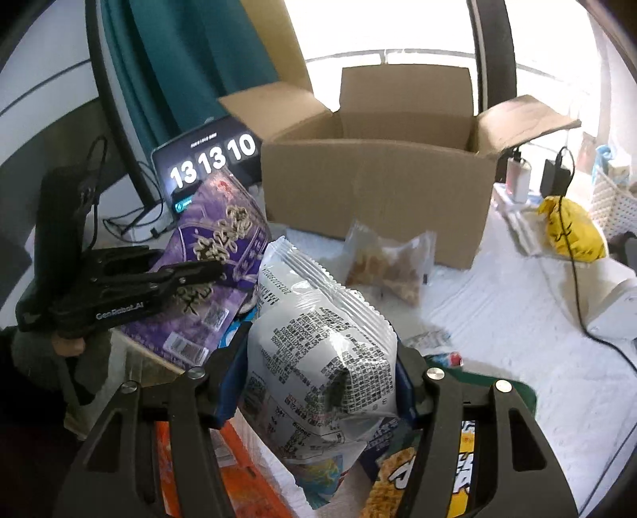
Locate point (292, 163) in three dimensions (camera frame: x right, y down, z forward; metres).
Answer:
(-0.025, -0.109, 0.260)

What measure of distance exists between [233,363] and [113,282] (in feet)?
0.349

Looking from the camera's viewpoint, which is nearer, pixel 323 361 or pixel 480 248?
pixel 323 361

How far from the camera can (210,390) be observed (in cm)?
6.7

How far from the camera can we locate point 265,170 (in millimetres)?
283

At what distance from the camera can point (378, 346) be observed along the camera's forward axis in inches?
3.21

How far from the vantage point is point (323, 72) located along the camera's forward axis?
147.1 cm

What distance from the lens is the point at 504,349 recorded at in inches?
6.24

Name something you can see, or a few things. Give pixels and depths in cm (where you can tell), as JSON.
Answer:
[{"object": "yellow-lettered packet", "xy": [398, 478]}, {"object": "white snack bag", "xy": [319, 338], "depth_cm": 7.6}, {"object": "cardboard box", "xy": [374, 199], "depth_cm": 23.3}, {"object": "orange packet", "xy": [239, 470]}, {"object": "white worktop", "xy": [518, 358]}]

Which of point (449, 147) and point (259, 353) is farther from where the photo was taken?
point (449, 147)

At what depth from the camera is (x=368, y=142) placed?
21.2cm

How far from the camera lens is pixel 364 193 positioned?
9.30 inches

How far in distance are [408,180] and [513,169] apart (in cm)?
21.3

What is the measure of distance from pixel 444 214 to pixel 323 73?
1.873m

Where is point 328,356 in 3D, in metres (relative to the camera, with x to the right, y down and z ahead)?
(0.004, 0.030, 0.072)

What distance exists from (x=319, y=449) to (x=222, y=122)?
547 millimetres

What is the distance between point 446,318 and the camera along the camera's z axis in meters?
0.199

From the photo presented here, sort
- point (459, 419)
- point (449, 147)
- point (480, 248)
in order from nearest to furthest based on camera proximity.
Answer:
point (459, 419) < point (480, 248) < point (449, 147)
